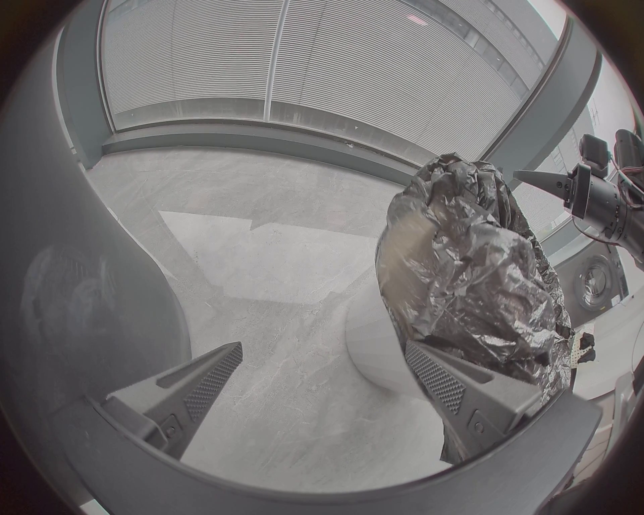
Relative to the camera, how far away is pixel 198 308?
0.219m

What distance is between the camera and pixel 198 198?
31.1 cm

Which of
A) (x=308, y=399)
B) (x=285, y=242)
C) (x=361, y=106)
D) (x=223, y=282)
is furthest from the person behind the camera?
(x=361, y=106)

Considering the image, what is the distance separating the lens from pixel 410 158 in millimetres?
531

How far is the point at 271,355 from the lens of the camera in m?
0.220

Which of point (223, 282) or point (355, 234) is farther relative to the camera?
point (355, 234)

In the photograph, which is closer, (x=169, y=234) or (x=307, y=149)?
(x=169, y=234)

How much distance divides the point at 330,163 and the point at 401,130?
262mm

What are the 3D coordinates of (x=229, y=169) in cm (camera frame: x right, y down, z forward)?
(-22.9, -22.1, 37.1)

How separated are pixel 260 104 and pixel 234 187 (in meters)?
0.284

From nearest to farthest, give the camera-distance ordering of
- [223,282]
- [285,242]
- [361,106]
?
1. [223,282]
2. [285,242]
3. [361,106]

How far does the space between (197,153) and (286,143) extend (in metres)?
0.254

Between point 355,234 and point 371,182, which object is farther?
point 371,182

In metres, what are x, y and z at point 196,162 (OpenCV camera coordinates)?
(-0.329, -0.250, 0.357)

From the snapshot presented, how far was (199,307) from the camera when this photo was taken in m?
0.221

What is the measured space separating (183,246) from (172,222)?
0.069 meters

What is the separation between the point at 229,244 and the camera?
0.283 metres

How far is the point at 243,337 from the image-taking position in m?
0.220

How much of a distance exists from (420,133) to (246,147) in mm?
547

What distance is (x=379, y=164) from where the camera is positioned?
1.574 ft

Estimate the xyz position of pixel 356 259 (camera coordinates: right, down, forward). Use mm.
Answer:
(69, 2, 339)

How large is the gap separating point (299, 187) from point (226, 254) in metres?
0.232

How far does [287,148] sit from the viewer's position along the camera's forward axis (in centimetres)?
43.2
